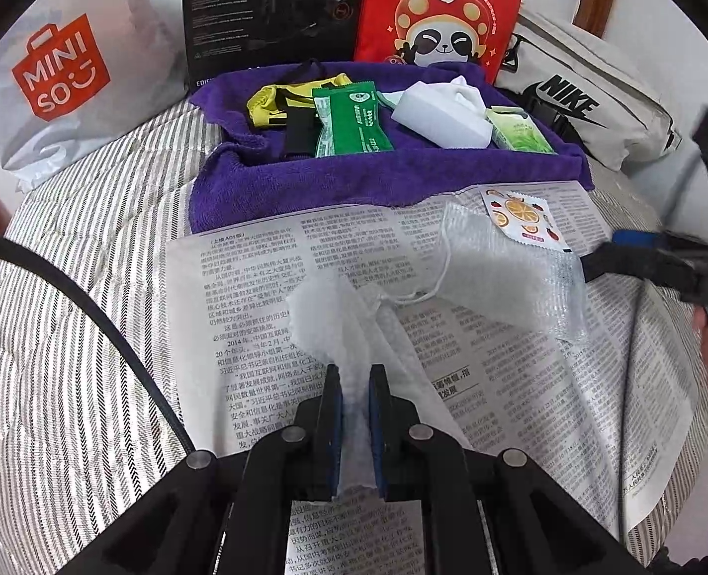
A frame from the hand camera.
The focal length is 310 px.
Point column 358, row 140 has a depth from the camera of 18.7 centimetres.
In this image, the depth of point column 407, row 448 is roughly 7.1 centimetres.
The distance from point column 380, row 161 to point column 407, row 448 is 14.4 centimetres.
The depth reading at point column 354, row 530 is 8.9 centimetres.
